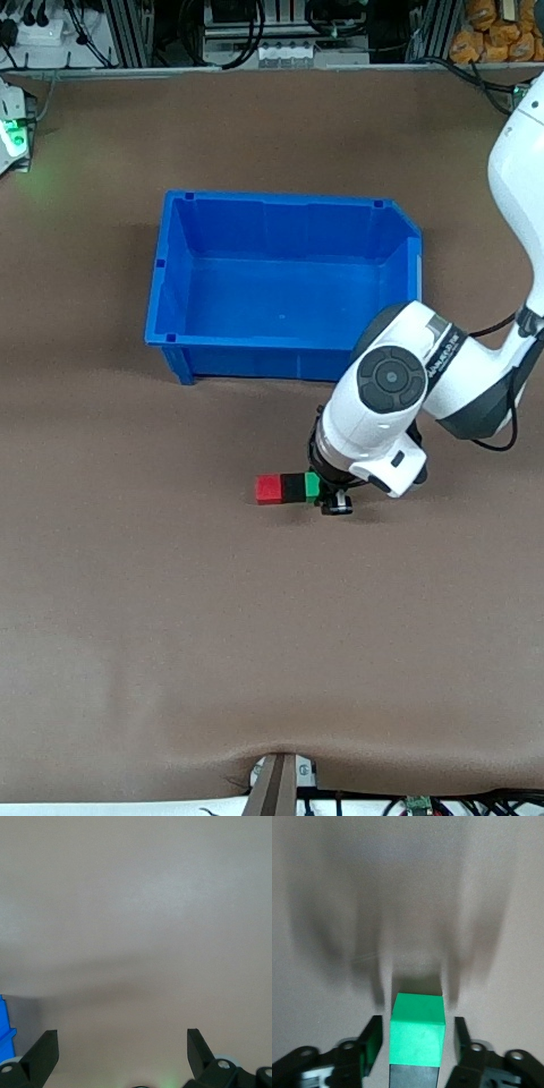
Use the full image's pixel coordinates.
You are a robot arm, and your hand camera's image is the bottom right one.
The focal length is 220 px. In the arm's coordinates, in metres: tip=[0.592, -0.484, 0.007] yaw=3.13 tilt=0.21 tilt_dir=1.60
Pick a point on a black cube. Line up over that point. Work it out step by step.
Black cube: pixel (413, 1076)
Going straight down, the gripper lands at: (418, 1037)
Gap right in the picture: about -0.003 m
Gap up in the picture: about -0.011 m
Picture right, in the arm's axes = (cos(yaw), sin(yaw)) = (cos(3.13), sin(3.13)) = (-1.000, 0.012)
Picture up, in the arm's axes = (-sin(yaw), cos(yaw)) = (-0.012, -1.000)
Move = gap right * picture right + gap up * picture up = -0.003 * (-1.000, 0.012) + (-0.011) * (-0.012, -1.000) = (0.003, 0.011) m
Target = tip + move = (0.592, -0.484) + (0.003, 0.011) = (0.595, -0.473) m
Length of the move = sqrt(0.003^2 + 0.011^2) = 0.011 m
Lined up before moving (within 0.02 m)? 0.011 < 0.02, so yes
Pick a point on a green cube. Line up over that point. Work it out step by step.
Green cube: pixel (416, 1033)
Going straight down, the gripper lands at: (418, 1037)
Gap right in the picture: about 0.001 m
Gap up in the picture: about 0.023 m
Picture right, in the arm's axes = (cos(yaw), sin(yaw)) = (cos(3.13), sin(3.13)) = (-1.000, 0.012)
Picture up, in the arm's axes = (-sin(yaw), cos(yaw)) = (-0.012, -1.000)
Move = gap right * picture right + gap up * picture up = 0.001 * (-1.000, 0.012) + 0.023 * (-0.012, -1.000) = (-0.001, -0.023) m
Target = tip + move = (0.592, -0.484) + (-0.001, -0.023) = (0.591, -0.507) m
Length of the move = sqrt((-0.001)^2 + (-0.023)^2) = 0.023 m
Lined up before moving (within 0.02 m)? 0.023 >= 0.02, so no
